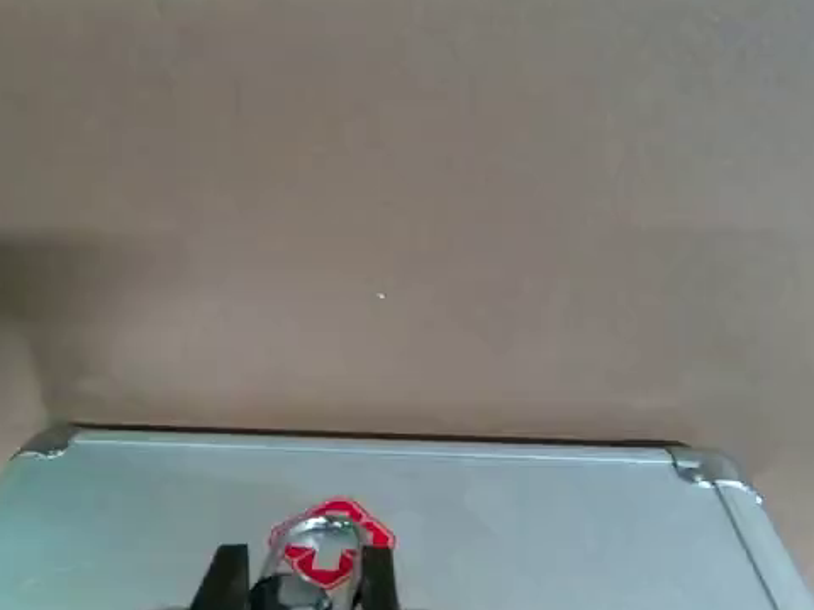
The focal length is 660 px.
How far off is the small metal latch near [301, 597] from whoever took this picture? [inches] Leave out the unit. 5.5
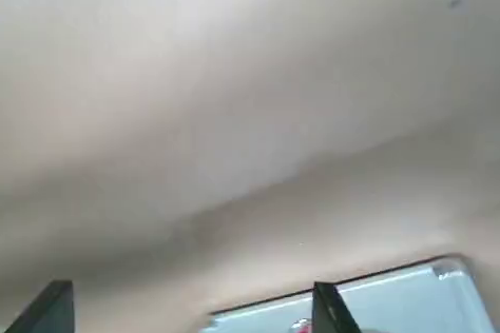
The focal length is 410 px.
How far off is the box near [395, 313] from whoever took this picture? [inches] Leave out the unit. 12.0
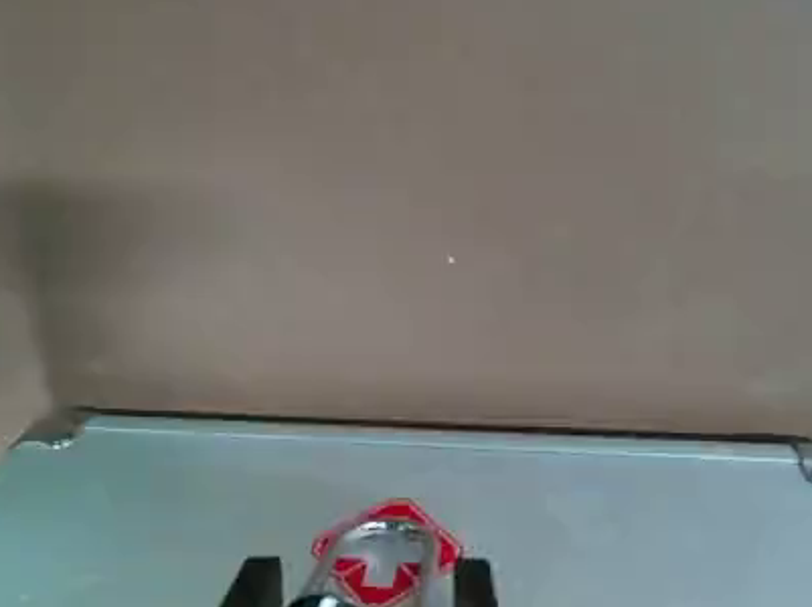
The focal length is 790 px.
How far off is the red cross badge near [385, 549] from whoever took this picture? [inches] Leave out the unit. 6.6
